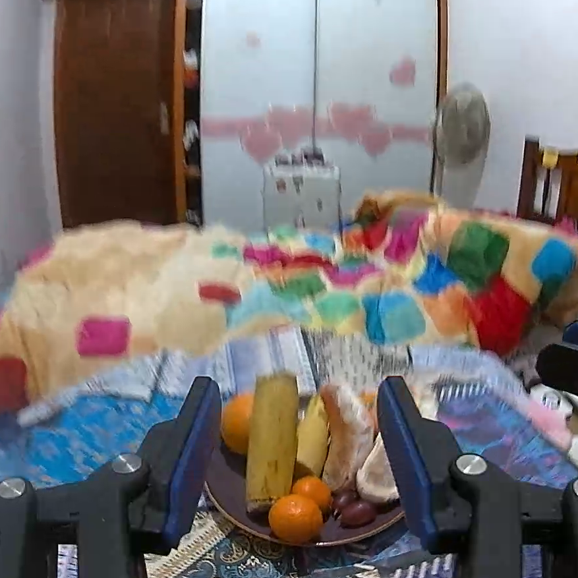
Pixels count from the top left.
- Considering the location of the dark round plate at <224, 479>, what displacement along the camera's left/right, up/down and forward/back would the long yellow-green fruit at <275, 410> need to reach it? Roughly is fine.
- left by 5 cm, down by 7 cm, forward by 2 cm
- Is the long yellow-green fruit at <275, 410> slimmer than 8 cm?
- yes
